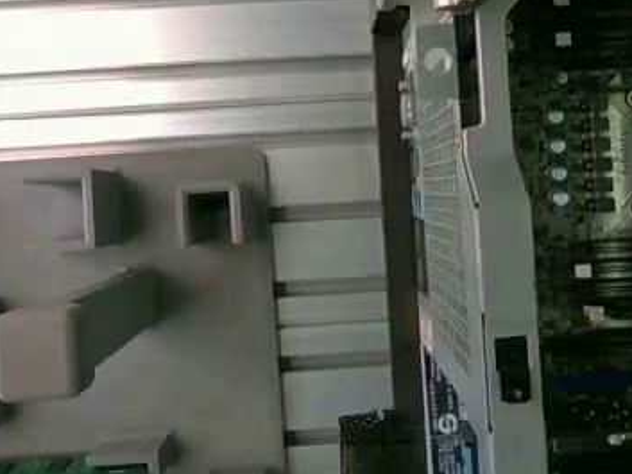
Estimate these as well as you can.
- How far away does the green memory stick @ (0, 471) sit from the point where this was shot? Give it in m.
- about 0.37 m
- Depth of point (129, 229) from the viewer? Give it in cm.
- about 38 cm
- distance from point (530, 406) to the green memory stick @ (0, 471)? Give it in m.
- about 0.28 m
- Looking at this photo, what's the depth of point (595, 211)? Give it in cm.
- about 36 cm
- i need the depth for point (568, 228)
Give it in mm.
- about 359 mm
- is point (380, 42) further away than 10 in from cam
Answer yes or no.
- yes
